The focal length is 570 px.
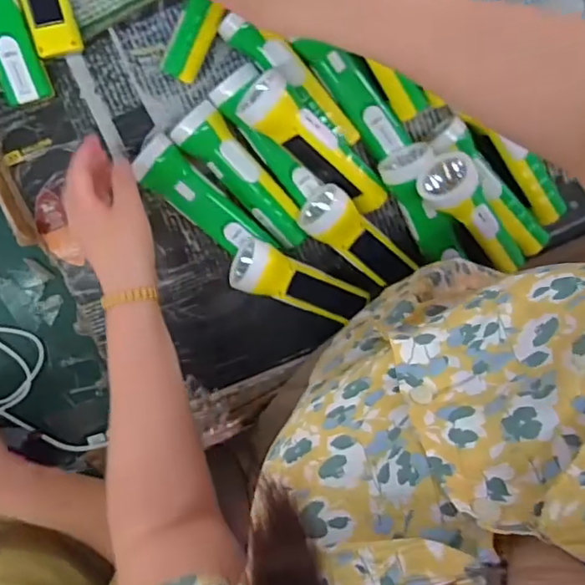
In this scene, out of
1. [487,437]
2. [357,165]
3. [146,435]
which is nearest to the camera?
[487,437]

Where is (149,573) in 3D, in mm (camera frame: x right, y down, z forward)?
(-99, 194, 396)

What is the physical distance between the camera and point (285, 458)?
327 mm

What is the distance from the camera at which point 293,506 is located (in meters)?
0.285

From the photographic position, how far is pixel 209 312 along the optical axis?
65.7cm

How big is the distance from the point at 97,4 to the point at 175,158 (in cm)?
17.4

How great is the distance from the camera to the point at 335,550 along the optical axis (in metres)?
0.253

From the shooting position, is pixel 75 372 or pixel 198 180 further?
pixel 75 372

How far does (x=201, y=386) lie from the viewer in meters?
0.684

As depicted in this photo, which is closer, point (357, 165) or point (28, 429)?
point (357, 165)

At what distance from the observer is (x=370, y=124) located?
0.587m

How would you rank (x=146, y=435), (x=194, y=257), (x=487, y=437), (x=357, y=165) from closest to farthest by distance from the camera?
1. (x=487, y=437)
2. (x=146, y=435)
3. (x=357, y=165)
4. (x=194, y=257)

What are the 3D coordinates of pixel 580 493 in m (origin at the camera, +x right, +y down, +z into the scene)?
(0.107, 0.074, 0.213)

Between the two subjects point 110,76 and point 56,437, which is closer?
point 110,76

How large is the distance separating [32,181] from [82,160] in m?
0.146

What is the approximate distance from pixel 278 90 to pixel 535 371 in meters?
0.354

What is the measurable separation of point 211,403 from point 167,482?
10.34 inches

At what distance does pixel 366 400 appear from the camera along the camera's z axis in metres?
0.316

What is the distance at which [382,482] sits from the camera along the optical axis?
0.909 feet

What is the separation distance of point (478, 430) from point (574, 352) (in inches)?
2.24

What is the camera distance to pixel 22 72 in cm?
55.1

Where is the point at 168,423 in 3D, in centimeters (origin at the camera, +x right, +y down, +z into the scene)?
(-9.5, 10.0, 43.8)

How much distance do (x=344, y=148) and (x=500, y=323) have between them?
0.310m
